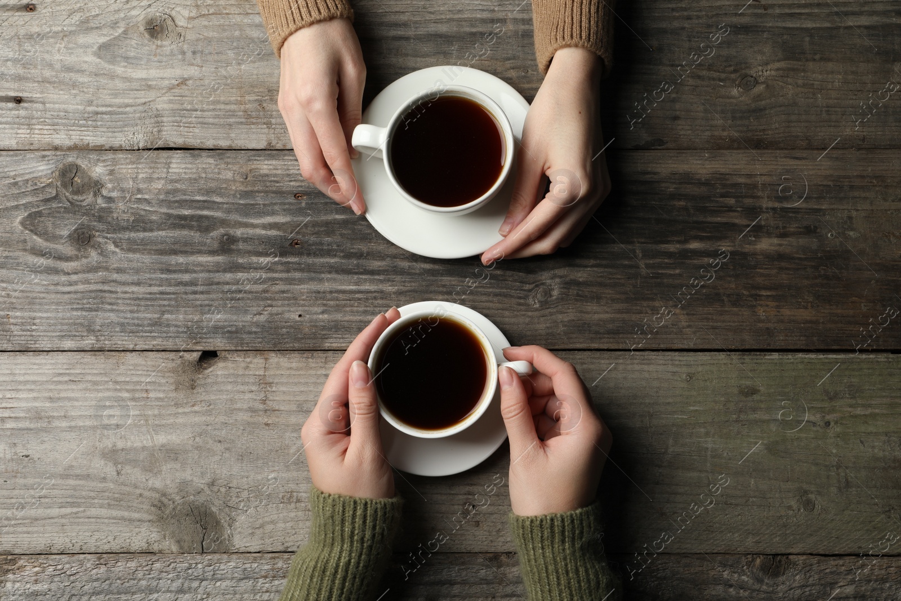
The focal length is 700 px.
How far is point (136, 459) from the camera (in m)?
0.590
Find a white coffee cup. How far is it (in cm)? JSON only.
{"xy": [423, 100], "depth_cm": 52.5}
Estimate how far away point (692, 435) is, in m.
0.592
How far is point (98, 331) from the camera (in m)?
0.595
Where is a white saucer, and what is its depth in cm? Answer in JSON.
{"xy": [414, 217], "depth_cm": 55.2}
